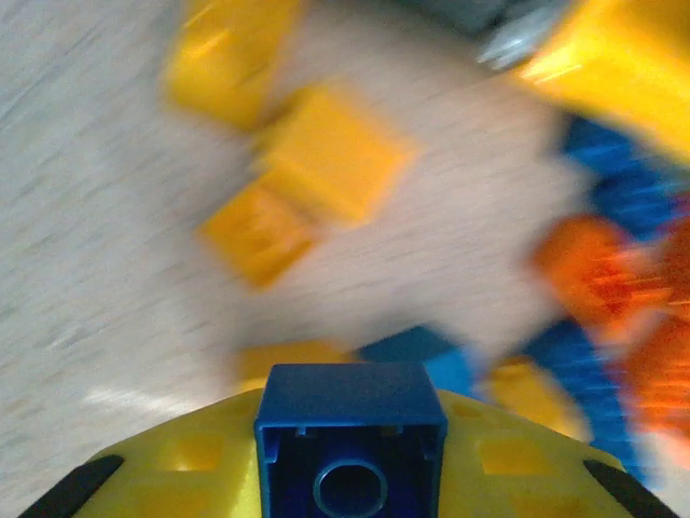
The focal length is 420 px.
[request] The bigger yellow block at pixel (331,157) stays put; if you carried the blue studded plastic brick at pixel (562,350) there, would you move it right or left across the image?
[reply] left
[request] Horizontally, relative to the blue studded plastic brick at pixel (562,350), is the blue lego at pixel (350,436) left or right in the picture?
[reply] left
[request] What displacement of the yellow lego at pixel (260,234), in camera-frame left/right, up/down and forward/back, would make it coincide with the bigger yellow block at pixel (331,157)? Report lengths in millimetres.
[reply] right by 25 mm; up by 23 mm; back by 16 mm
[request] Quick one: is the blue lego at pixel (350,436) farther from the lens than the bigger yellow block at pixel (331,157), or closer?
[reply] closer
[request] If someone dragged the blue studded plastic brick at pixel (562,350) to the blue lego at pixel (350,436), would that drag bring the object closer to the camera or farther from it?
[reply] closer
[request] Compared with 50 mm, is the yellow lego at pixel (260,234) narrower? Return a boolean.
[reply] true
